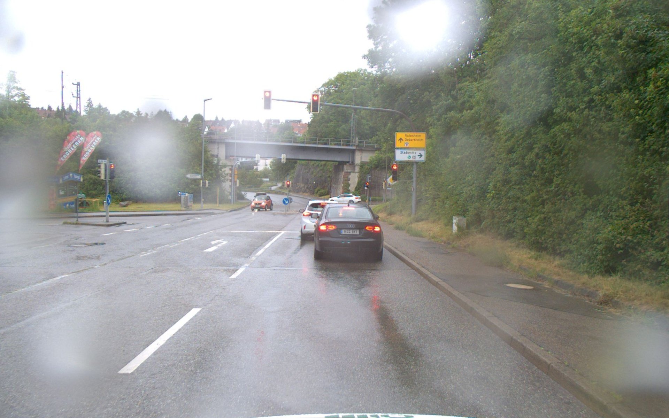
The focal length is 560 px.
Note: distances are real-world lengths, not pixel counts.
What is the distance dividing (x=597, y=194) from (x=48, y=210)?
131ft

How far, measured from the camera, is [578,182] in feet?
38.8

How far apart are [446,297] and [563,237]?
16.2 feet

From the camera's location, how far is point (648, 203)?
943 cm

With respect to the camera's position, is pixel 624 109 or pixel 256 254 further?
pixel 256 254

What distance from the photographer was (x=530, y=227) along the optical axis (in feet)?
46.1

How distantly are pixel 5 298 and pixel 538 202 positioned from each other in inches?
446

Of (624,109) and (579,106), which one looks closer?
(624,109)

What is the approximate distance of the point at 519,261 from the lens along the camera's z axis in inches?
498

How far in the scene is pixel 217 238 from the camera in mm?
19456

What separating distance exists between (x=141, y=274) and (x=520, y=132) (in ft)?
31.5

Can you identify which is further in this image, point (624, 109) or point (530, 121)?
point (530, 121)

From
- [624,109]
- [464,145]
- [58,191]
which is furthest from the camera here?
[58,191]

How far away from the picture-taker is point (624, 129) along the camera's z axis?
9745mm

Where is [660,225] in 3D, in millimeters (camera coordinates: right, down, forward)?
(5209, 302, 9142)

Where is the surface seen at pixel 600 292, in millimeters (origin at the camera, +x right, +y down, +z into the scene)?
(4040, 1287, 8731)

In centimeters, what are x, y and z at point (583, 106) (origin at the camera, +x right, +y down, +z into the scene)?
(504, -196, 1167)

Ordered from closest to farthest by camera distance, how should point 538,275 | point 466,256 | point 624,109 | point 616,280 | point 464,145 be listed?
point 616,280
point 624,109
point 538,275
point 466,256
point 464,145

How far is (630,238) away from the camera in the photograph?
9447mm

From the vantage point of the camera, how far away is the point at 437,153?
31053 mm

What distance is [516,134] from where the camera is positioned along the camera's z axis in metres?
14.5

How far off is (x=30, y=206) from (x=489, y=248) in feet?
124

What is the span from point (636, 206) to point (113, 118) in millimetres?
73314
